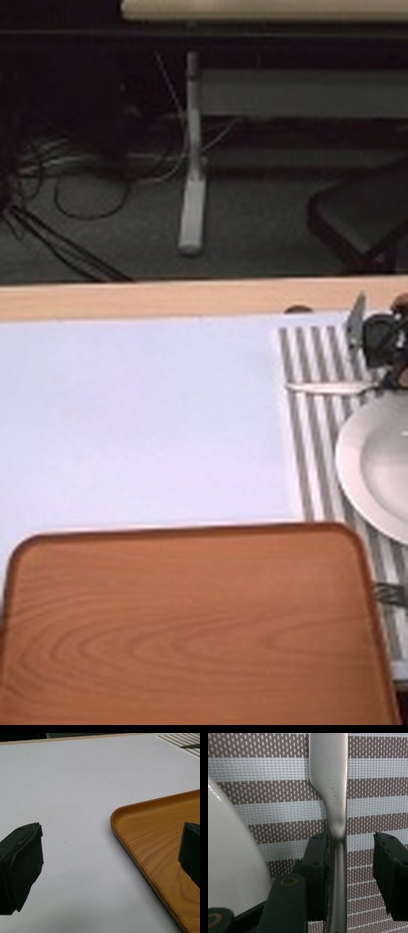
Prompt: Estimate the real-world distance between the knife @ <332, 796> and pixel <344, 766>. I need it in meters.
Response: 0.017 metres

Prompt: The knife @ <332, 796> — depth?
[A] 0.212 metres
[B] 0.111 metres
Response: B

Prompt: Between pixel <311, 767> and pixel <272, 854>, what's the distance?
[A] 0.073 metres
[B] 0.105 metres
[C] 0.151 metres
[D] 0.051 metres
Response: D

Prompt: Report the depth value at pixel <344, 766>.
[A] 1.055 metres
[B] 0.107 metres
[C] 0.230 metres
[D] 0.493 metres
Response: B

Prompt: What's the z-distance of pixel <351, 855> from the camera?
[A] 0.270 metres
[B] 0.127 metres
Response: B

